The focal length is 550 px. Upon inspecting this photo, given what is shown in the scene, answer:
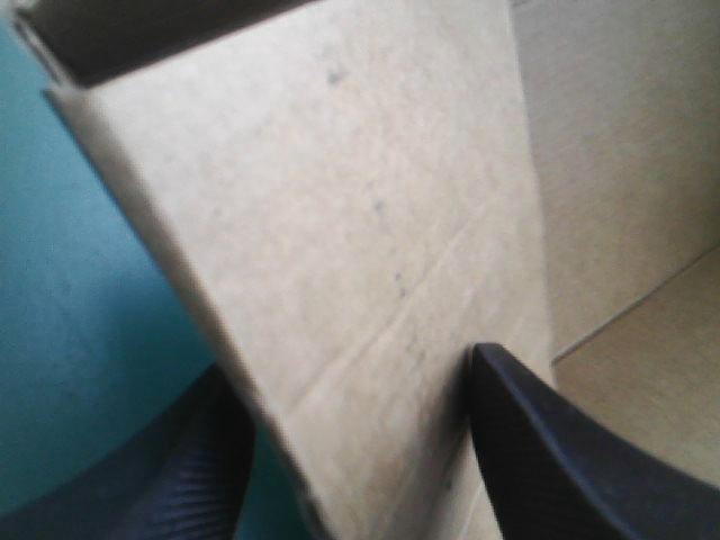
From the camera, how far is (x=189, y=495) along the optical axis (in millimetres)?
79

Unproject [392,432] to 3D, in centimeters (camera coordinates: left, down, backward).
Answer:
(-0.7, 3.4, -9.9)

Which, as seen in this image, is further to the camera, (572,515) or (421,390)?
(421,390)

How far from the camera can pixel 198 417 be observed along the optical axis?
3.49 inches

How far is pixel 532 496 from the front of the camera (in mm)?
84

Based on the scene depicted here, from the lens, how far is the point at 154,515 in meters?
0.07

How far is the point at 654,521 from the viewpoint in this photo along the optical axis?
59 mm

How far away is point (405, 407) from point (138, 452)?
4.6cm

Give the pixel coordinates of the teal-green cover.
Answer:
[91, 282]

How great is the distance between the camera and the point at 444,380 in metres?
0.12

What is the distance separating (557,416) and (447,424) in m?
0.04

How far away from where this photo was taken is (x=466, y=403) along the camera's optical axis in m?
0.12

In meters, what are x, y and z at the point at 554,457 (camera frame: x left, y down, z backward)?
(-0.027, 0.029, -0.075)

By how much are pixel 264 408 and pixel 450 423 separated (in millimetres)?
56

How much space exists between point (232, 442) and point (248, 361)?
1.46 inches

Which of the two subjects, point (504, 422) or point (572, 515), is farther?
point (504, 422)

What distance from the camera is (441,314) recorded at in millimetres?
115
